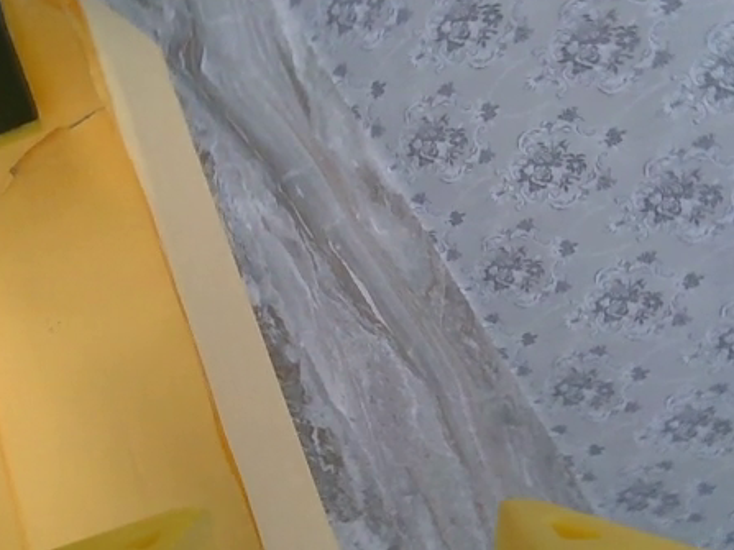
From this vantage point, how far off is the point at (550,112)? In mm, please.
446
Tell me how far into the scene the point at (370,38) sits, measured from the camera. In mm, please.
474
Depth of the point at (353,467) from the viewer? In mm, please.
341
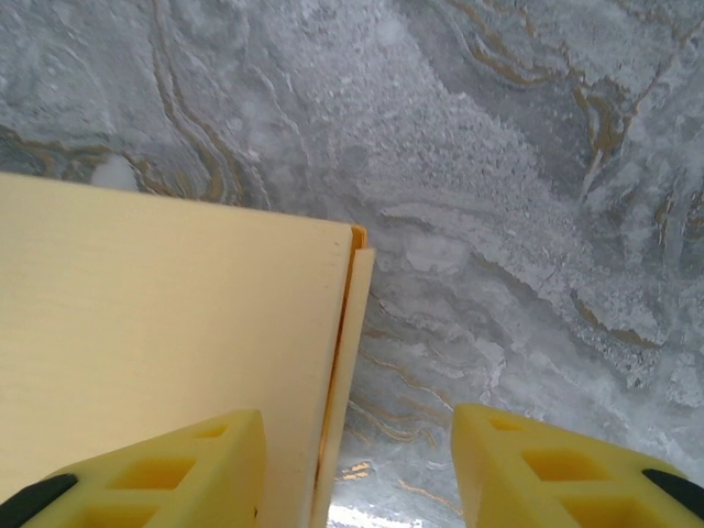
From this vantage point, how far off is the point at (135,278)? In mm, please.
115
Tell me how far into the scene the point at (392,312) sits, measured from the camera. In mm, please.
168
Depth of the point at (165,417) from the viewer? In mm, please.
104
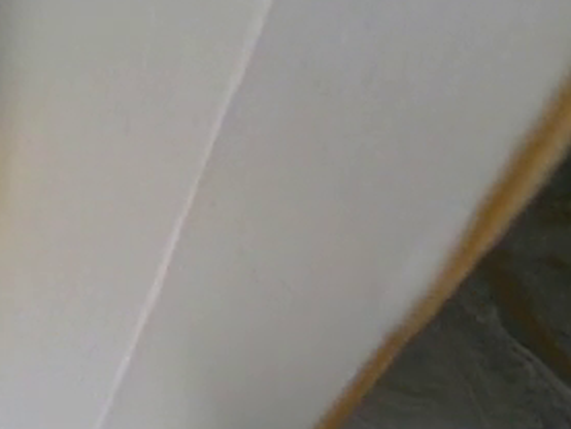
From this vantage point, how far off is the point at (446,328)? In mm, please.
120
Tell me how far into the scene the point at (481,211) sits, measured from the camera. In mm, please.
71
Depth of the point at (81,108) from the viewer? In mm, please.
124
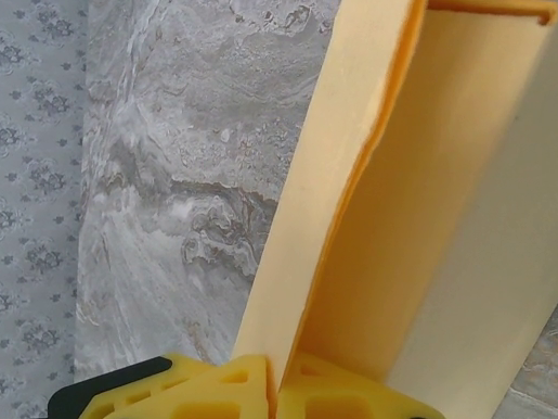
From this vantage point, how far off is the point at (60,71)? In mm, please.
624
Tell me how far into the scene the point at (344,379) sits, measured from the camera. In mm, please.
77
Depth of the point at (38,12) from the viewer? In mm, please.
606
